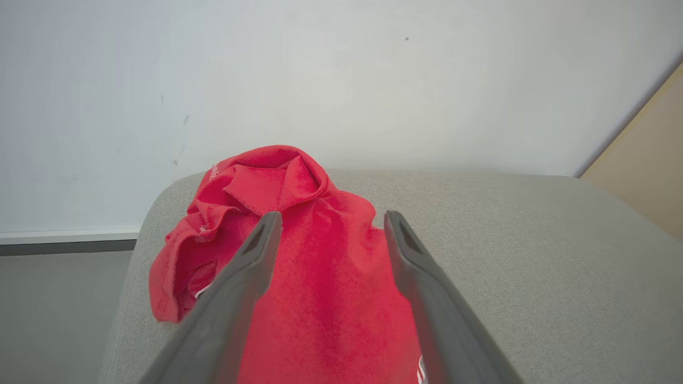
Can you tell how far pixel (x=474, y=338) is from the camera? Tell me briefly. Maybe 0.061 m.
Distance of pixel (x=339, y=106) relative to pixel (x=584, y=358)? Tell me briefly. Just about 0.484 m.
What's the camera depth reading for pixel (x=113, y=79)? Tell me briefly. I'd say 0.380 m.
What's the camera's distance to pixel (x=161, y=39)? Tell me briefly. Somewhere near 0.362 m.
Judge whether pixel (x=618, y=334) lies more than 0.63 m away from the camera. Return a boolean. false
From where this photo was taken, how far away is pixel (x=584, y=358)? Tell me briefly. It's about 0.240 m away.
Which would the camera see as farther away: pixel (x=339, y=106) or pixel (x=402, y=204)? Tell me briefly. Pixel (x=339, y=106), I'd say.
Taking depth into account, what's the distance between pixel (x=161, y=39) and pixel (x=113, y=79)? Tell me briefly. Somewhere around 0.101 m.
